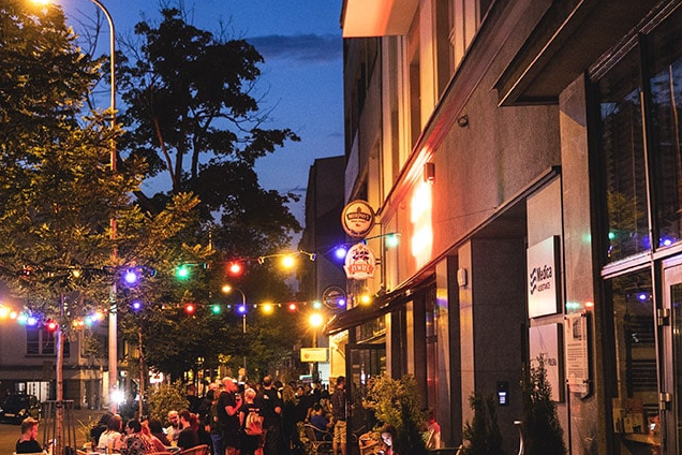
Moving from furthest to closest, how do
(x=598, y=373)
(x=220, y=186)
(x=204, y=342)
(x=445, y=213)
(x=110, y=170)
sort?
(x=220, y=186), (x=204, y=342), (x=110, y=170), (x=445, y=213), (x=598, y=373)

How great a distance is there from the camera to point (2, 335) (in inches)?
2644

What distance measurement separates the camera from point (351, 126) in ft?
131

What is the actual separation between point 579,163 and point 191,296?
82.3ft

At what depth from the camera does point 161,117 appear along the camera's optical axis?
125 ft

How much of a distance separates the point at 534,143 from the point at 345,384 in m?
16.7

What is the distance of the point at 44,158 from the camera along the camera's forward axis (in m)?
17.5

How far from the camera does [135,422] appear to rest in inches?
667

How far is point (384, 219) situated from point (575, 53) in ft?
55.6

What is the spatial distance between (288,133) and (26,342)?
34.1 metres

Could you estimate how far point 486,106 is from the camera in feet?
41.0

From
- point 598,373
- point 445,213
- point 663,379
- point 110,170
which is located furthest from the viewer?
point 110,170

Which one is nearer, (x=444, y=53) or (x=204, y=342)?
(x=444, y=53)

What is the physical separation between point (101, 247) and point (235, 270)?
1078 cm

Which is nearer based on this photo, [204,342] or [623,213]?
[623,213]

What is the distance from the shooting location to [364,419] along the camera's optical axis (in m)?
25.1

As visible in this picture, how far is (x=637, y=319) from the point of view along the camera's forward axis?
7.76 meters

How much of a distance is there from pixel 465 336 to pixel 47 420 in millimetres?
7614

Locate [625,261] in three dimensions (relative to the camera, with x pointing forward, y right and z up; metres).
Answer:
(7.81, 1.99, -0.24)

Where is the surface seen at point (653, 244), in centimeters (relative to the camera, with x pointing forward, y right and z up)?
(728, 203, -12)

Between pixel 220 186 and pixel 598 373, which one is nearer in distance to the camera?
pixel 598 373

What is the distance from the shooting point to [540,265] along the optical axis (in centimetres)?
1012

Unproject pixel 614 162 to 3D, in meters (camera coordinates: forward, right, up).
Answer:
(8.21, 2.00, 0.47)
